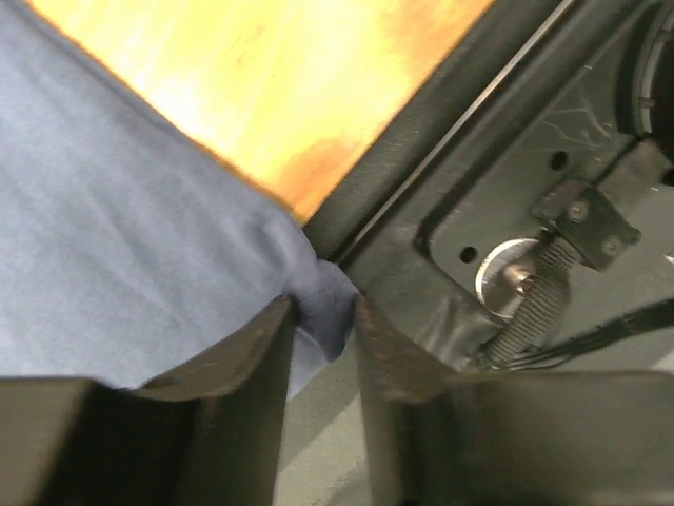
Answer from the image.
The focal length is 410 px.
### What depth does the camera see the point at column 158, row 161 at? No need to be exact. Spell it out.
Twelve centimetres.

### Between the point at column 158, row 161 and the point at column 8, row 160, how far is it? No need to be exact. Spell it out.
Four centimetres.

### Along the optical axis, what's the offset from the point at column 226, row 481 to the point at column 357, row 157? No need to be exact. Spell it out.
Six centimetres.

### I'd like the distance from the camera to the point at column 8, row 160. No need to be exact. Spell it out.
Twelve centimetres.

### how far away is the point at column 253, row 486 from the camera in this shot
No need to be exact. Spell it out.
Eight centimetres.

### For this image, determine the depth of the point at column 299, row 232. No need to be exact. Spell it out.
Thirteen centimetres.

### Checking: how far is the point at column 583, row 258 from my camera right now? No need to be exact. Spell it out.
Thirteen centimetres.

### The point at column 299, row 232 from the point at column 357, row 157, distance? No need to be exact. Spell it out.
Three centimetres.

